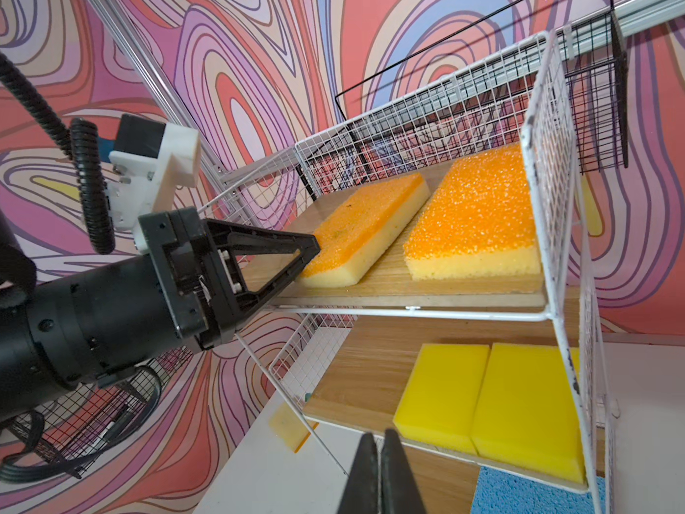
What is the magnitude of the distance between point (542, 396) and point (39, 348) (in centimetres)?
30.3

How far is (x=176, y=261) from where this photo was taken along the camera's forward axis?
0.615 feet

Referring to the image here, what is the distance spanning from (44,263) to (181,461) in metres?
0.461

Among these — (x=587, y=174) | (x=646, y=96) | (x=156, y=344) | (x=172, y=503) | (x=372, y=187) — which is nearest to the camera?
(x=156, y=344)

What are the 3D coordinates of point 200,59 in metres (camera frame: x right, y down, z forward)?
(-0.283, -0.377, 0.708)

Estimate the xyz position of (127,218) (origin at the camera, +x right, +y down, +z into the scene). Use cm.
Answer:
(-13.5, -2.3, 22.5)

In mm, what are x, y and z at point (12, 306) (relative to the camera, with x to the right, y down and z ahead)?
(-159, 23, 177)

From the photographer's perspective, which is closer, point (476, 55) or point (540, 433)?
point (540, 433)

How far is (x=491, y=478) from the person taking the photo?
43.3 centimetres

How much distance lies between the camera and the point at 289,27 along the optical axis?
571 mm

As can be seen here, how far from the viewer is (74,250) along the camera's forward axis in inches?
25.96

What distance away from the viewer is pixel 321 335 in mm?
956

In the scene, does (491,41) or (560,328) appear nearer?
(560,328)

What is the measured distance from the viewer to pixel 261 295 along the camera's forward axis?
0.220 meters

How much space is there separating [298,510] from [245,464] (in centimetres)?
19.4

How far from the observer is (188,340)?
18.8 cm

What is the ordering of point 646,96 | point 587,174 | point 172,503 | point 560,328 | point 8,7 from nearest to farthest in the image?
point 560,328 → point 646,96 → point 587,174 → point 8,7 → point 172,503

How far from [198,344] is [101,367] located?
1.84 inches

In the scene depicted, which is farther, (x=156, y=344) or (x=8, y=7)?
(x=8, y=7)

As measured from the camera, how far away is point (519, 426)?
0.222 meters

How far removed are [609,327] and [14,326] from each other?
72.8 centimetres

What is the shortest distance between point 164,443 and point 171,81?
2.432 ft

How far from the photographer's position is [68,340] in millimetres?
176
